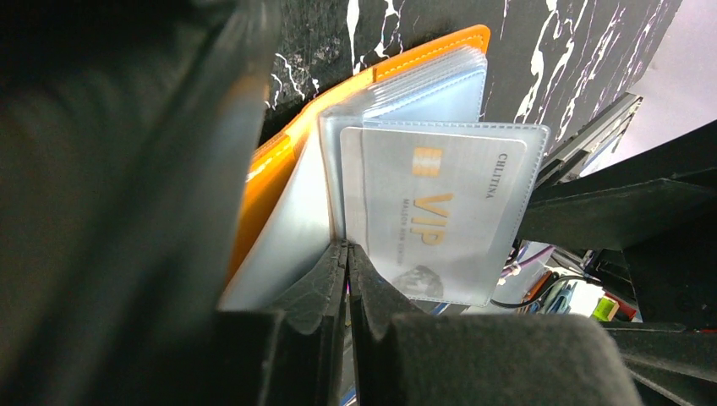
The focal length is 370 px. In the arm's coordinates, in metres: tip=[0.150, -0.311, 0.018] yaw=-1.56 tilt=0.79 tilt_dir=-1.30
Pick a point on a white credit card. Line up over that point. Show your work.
White credit card: at (436, 185)
Spot straight below the gripper: (335, 241)
Error right in the image: about 0.015 m
Error up in the image: about 0.039 m
Image right, in the arm's axes = (cos(yaw), sin(yaw)) = (cos(-1.56), sin(-1.56)) = (0.011, -1.000)
Image up, in the arm's axes = (-sin(yaw), cos(yaw)) = (1.000, 0.011)
Move = error right * image right + error up * image up = 0.015 * (0.011, -1.000) + 0.039 * (1.000, 0.011) = (0.039, -0.015) m
Goal = tip + move = (0.150, -0.311) + (0.039, -0.015) = (0.189, -0.326) m
Distance to move = sqrt(0.039^2 + (-0.015)^2) = 0.042 m
Lined up before the move (within 0.02 m)? 0.042 >= 0.02, so no
